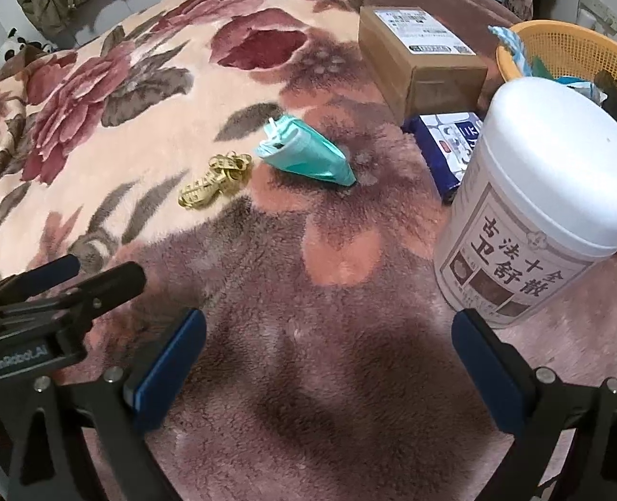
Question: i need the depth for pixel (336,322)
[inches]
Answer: 8.0 in

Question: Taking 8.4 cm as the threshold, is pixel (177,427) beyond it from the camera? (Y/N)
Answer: Y

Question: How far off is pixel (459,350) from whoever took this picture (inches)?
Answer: 3.9 in

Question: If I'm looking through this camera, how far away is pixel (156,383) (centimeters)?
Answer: 7.1 cm

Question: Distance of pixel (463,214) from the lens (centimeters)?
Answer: 14.2 cm

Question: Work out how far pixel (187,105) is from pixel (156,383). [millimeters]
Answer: 375 mm

